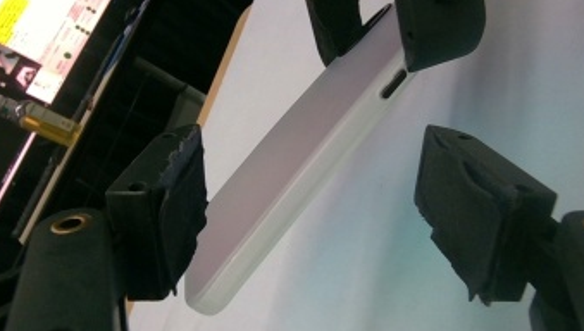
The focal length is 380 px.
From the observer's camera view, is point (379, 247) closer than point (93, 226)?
No

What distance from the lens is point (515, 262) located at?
77mm

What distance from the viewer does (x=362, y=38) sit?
17.9 centimetres

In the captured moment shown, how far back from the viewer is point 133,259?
7.9 centimetres

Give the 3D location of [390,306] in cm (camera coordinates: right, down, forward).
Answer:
(4.7, 6.8, 18.0)

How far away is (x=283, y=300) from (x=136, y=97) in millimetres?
1708

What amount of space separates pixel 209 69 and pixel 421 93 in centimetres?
225.9

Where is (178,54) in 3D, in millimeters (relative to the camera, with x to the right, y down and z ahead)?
(-678, -662, 2216)

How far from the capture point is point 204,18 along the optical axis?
2346 millimetres

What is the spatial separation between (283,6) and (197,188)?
16.24 inches

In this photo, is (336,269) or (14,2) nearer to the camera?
(336,269)

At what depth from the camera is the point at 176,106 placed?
1805mm

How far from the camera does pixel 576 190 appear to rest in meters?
0.143

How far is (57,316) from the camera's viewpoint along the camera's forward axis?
2.05 inches

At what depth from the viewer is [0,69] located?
137.0cm

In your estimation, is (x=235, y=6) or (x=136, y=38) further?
(x=235, y=6)

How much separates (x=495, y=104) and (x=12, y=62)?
67.67 inches

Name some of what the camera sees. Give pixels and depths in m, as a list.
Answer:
- case [298,159]: 0.124 m
- lit monitor [33,30]: 1.451 m
